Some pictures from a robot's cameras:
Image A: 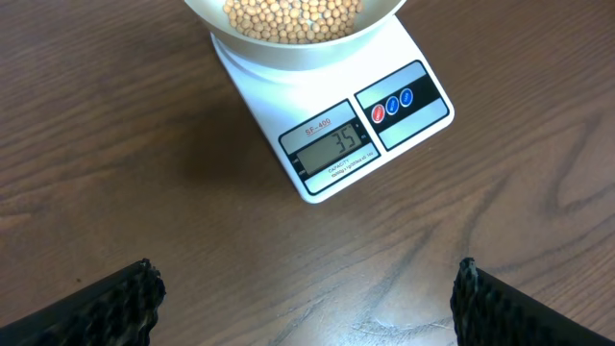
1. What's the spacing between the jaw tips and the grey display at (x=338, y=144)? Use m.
0.171
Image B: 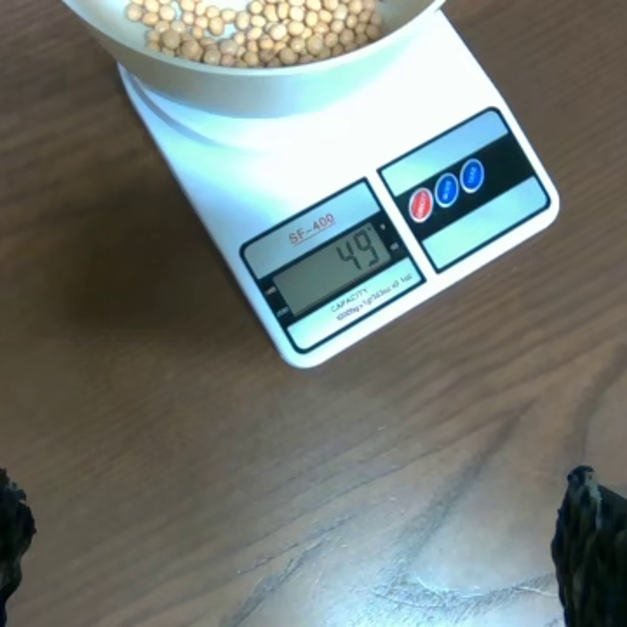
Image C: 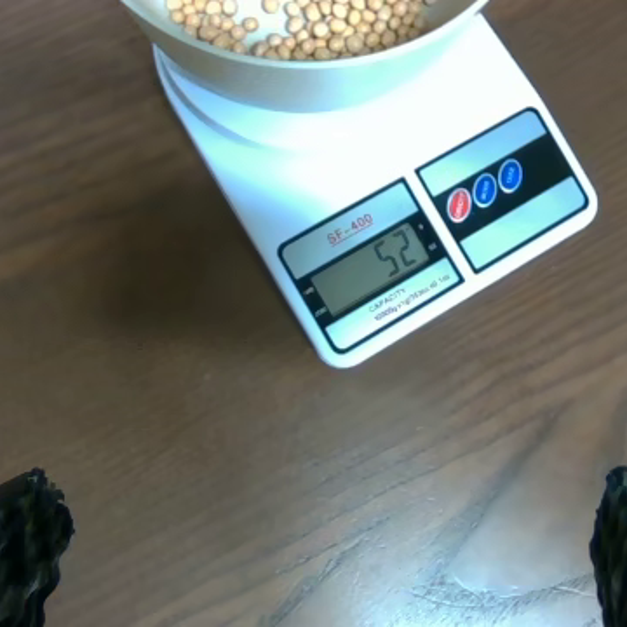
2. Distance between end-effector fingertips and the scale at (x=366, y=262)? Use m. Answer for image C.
0.168
